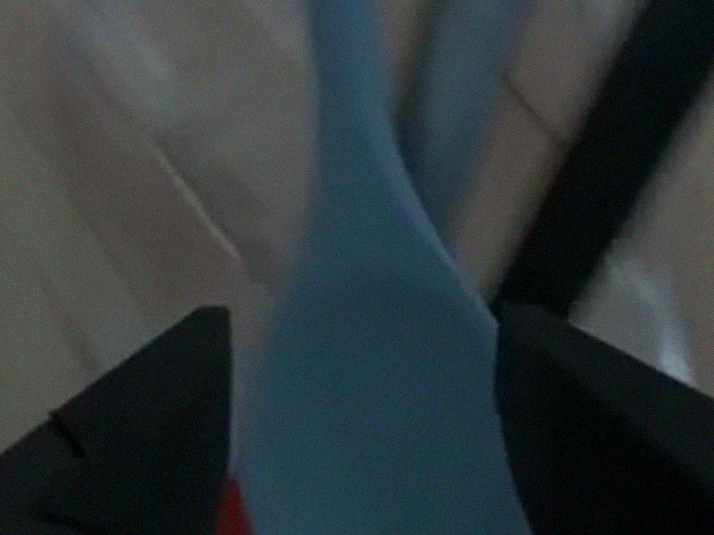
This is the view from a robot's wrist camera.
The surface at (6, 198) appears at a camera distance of 238 mm.
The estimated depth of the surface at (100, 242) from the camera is 234 mm.
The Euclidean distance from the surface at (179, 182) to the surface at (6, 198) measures 49 mm.
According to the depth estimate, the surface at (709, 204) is 223 mm from the camera.
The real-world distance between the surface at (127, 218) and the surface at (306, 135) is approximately 52 mm.
